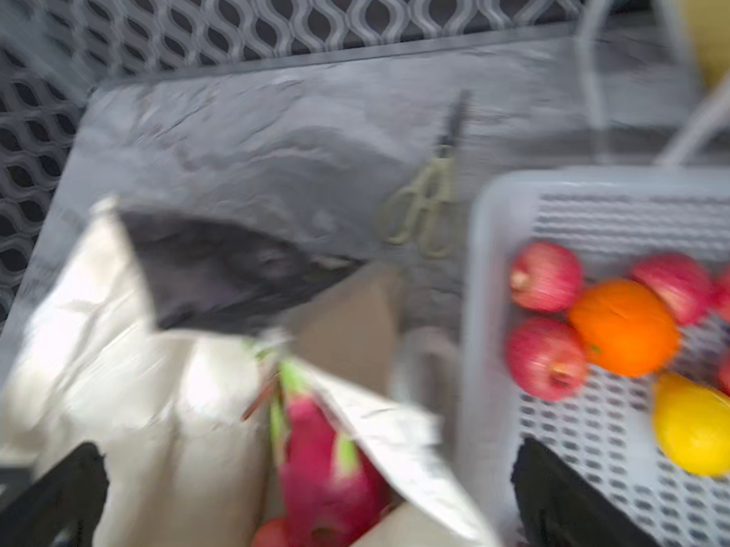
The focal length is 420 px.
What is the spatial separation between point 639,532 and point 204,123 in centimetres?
62.3

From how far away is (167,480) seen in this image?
0.359 metres

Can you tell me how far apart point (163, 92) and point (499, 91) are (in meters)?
0.501

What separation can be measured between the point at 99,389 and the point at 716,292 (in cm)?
46.9

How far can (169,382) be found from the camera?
354mm

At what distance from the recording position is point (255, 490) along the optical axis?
0.400 m

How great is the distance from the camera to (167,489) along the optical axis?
1.177 ft

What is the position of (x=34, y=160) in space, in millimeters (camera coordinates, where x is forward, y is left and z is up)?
(627, 563, 178)

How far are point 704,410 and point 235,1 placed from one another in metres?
0.626

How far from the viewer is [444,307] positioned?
0.434 metres

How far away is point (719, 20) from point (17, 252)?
2.850ft

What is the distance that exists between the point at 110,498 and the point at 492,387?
1.000 feet

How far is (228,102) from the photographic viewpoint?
1.891 ft

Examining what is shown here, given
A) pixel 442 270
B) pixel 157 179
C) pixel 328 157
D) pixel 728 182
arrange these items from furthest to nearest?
pixel 157 179
pixel 328 157
pixel 442 270
pixel 728 182

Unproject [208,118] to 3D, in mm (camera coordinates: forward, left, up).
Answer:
(576, 234, 216)

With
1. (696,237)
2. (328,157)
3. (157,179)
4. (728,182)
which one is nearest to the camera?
(728,182)

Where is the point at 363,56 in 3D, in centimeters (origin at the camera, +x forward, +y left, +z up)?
(55.1, 0.4, 28.1)

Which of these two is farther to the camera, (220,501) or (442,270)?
(442,270)

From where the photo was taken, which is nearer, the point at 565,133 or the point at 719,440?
the point at 719,440

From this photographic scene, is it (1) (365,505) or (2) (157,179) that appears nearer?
(1) (365,505)

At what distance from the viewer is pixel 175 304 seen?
22.0 centimetres

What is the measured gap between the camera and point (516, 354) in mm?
356

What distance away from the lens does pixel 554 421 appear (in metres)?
0.387
